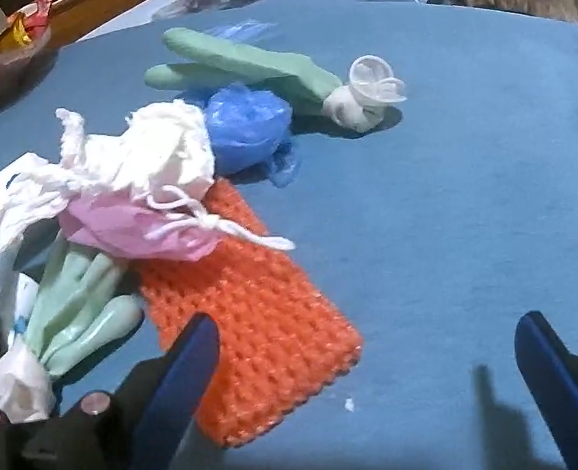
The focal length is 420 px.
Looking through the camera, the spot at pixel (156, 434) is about 8 centimetres away.
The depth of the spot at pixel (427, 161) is 23 centimetres.
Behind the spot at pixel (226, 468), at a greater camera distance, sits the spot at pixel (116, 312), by 4 centimetres.
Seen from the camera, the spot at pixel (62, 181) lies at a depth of 18 centimetres.
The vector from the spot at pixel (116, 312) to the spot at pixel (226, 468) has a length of 8 centimetres.
